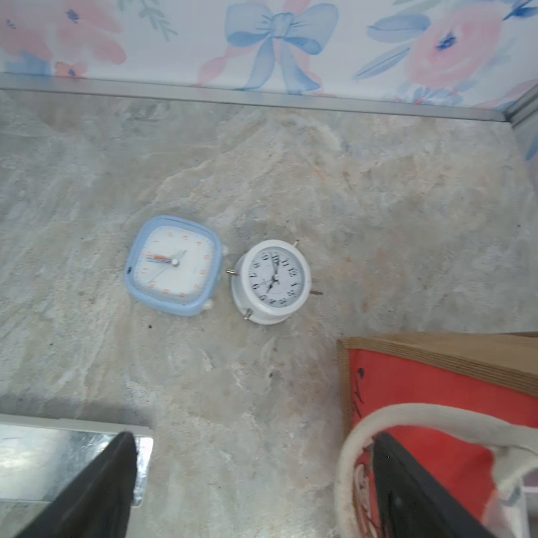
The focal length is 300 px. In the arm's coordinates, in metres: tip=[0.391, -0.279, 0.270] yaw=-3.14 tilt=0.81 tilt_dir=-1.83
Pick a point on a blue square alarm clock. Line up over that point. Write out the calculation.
Blue square alarm clock: at (173, 270)
Going straight down, the gripper lands at: (201, 395)
Gap right in the image ≈ -0.039 m
Gap up in the image ≈ 0.117 m
Image right, in the arm's axes = (cos(yaw), sin(yaw)) = (cos(-3.14), sin(-3.14)) = (-1.000, -0.002)
Image up, in the arm's axes = (-sin(yaw), cos(yaw)) = (0.002, -1.000)
Move = gap right · image right + gap up · image up = -0.039 · (-1.000, -0.002) + 0.117 · (0.002, -1.000) = (0.039, -0.117) m
New position = tip + move = (0.391, -0.279) + (0.039, -0.117) = (0.430, -0.396) m
Distance to move = √(0.039² + (-0.117)²) = 0.123 m
Lined up to begin with (within 0.02 m)? 0.123 ≥ 0.02, so no
